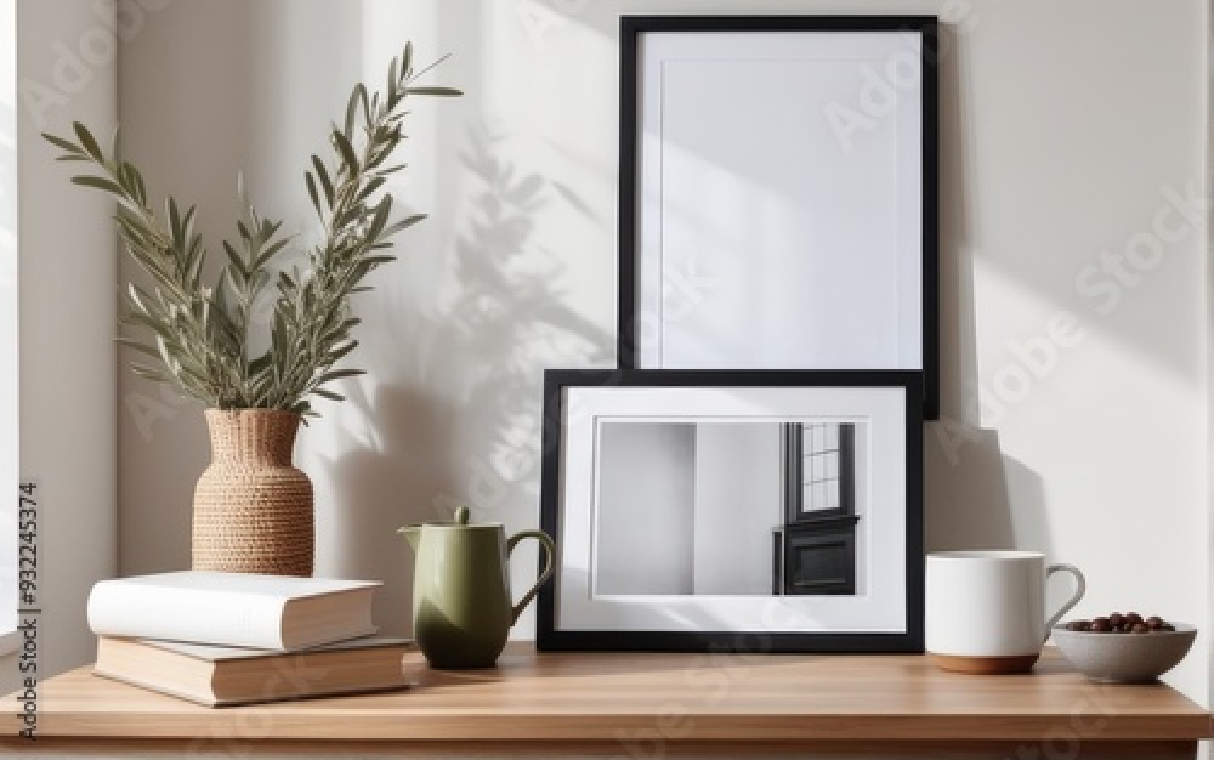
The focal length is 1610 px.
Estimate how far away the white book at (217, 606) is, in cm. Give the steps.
Opposite edges: (86, 602), (373, 619)
Physical span ≈ 29.2 cm
Span in the image = sqrt((373 - 86)^2 + (619 - 602)^2) = 288 px
Distance from the camera = focal length * physical span / span in the image = 1610 * 29.2 / 288 = 163.2 cm
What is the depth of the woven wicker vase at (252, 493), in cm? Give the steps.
Opposite edges: (252, 408), (252, 573)
Physical span ≈ 19.8 cm
Span in the image = 573 - 408 = 165 px
Distance from the camera = focal length * physical span / span in the image = 1610 * 19.8 / 165 = 193.2 cm
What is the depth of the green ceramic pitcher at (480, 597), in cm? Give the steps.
Opposite edges: (464, 506), (464, 669)
Physical span ≈ 18.4 cm
Span in the image = 669 - 506 = 163 px
Distance from the camera = focal length * physical span / span in the image = 1610 * 18.4 / 163 = 181.7 cm
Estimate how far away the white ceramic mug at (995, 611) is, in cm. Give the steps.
Opposite edges: (924, 595), (1084, 595)
Physical span ≈ 17.5 cm
Span in the image = 1084 - 924 = 160 px
Distance from the camera = focal length * physical span / span in the image = 1610 * 17.5 / 160 = 176.1 cm
